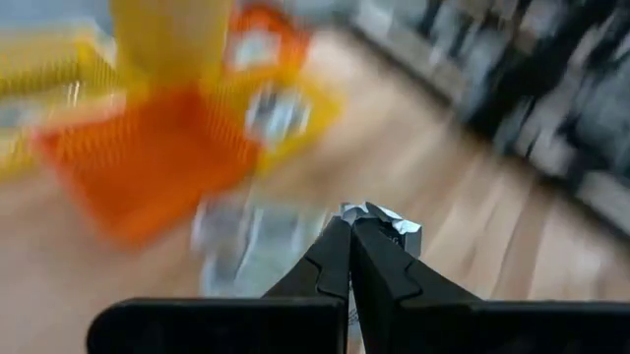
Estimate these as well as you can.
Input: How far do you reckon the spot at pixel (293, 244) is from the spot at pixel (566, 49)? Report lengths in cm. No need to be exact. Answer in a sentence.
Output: A string stretched from the spot at pixel (293, 244) to the spot at pixel (566, 49) would measure 52 cm.
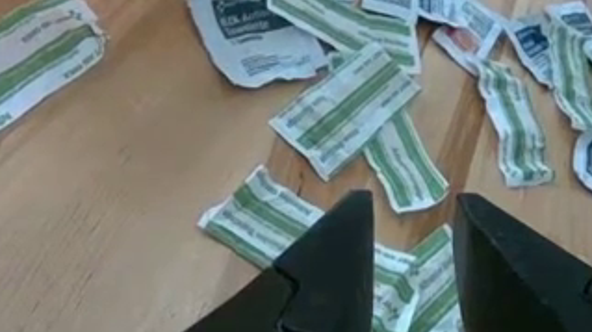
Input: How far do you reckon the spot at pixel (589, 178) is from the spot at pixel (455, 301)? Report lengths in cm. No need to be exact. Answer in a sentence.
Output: A string stretched from the spot at pixel (589, 178) to the spot at pixel (455, 301) would measure 14 cm.
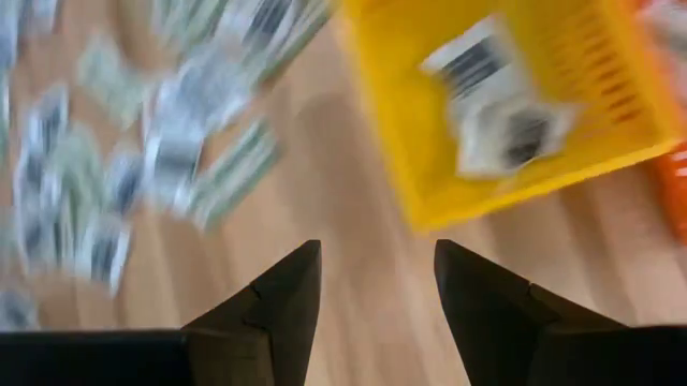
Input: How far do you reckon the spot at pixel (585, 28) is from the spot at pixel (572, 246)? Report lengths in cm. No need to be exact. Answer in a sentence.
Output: A string stretched from the spot at pixel (585, 28) to the spot at pixel (572, 246) would measure 11 cm.
